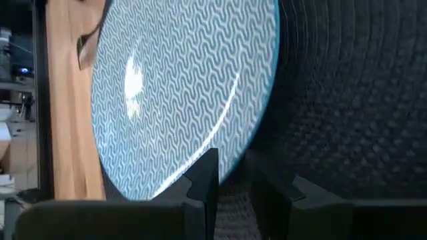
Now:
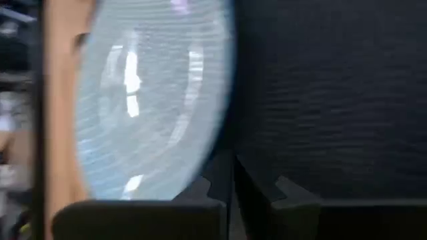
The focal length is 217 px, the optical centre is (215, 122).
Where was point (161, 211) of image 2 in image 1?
on the gripper
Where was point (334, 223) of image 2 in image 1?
on the gripper
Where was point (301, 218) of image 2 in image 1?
on the gripper
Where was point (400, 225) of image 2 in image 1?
on the gripper
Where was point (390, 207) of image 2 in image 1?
on the gripper
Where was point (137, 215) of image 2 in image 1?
on the gripper
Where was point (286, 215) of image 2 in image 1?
on the gripper
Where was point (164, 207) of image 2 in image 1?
on the gripper
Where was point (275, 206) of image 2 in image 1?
on the gripper
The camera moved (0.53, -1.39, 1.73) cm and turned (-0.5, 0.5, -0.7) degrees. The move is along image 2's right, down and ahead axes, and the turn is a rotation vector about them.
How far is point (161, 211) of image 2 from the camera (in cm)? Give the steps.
Same point in image 1: it moves with the camera, so can't triangulate
Depth by eye ≈ 3.4 cm
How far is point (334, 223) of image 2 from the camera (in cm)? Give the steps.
Same point in image 1: it moves with the camera, so can't triangulate
Depth by eye ≈ 3.5 cm
